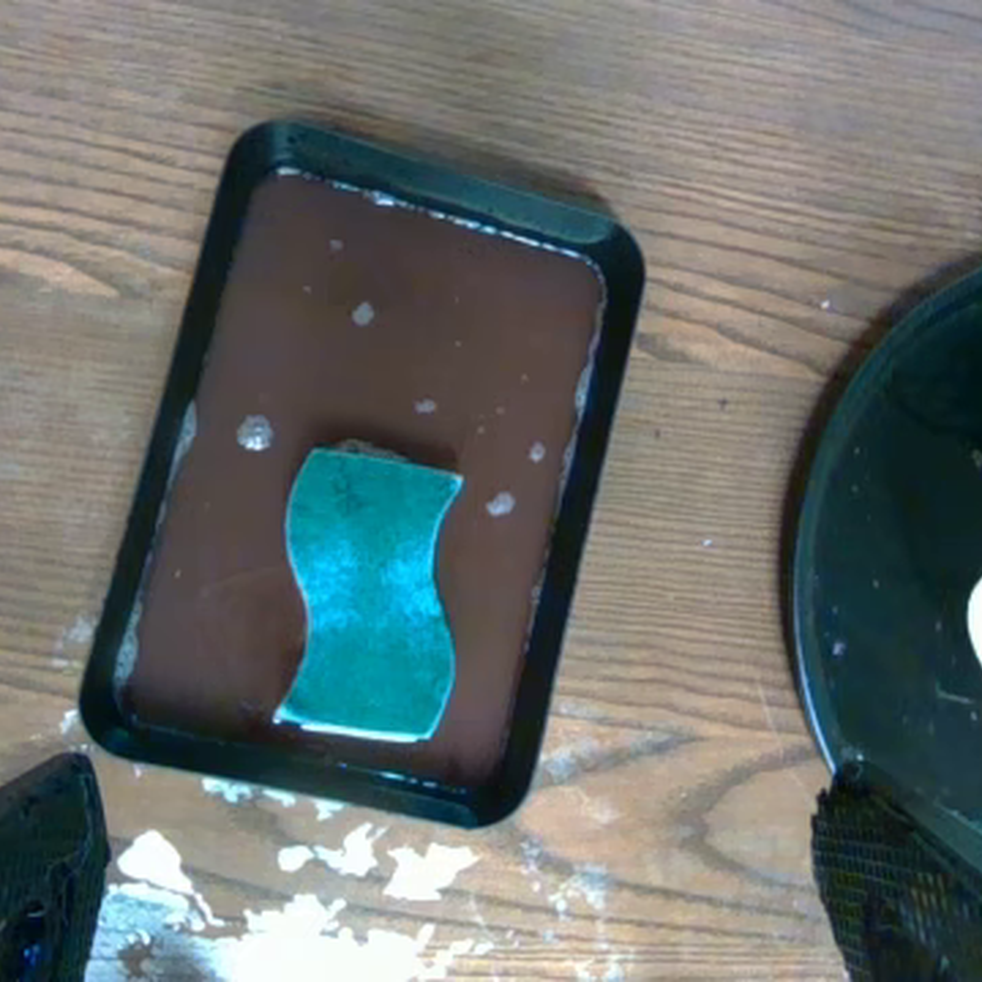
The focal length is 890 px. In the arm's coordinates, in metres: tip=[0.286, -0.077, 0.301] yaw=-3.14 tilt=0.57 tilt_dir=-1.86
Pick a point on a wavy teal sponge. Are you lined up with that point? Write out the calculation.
Wavy teal sponge: pixel (377, 598)
Spot straight below the gripper: (332, 629)
Offset right in the image ~ 0.018 m
Offset up in the image ~ 0.013 m
Image right, in the arm's axes = (cos(yaw), sin(yaw)) = (cos(-3.14), sin(-3.14)) = (-1.000, -0.002)
Image up, in the arm's axes = (-sin(yaw), cos(yaw)) = (0.002, -1.000)
Move = offset right * image right + offset up * image up = 0.018 * (-1.000, -0.002) + 0.013 * (0.002, -1.000) = (-0.018, -0.013) m
Goal = tip + move = (0.286, -0.077) + (-0.018, -0.013) = (0.268, -0.090) m
Distance to move = sqrt((-0.018)**2 + (-0.013)**2) = 0.022 m
Lined up (within 0.02 m)? 0.022 >= 0.02, so no
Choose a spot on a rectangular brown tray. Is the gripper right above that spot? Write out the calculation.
Rectangular brown tray: pixel (214, 385)
Spot straight below the gripper: (332, 629)
Offset right in the image ~ -0.055 m
Offset up in the image ~ 0.106 m
Image right, in the arm's axes = (cos(yaw), sin(yaw)) = (cos(-3.14), sin(-3.14)) = (-1.000, -0.002)
Image up, in the arm's axes = (-sin(yaw), cos(yaw)) = (0.002, -1.000)
Move = offset right * image right + offset up * image up = -0.055 * (-1.000, -0.002) + 0.106 * (0.002, -1.000) = (0.055, -0.106) m
Goal = tip + move = (0.286, -0.077) + (0.055, -0.106) = (0.341, -0.183) m
Distance to move = sqrt(0.055**2 + (-0.106)**2) = 0.119 m
Lined up (within 0.02 m)? 0.119 >= 0.02, so no
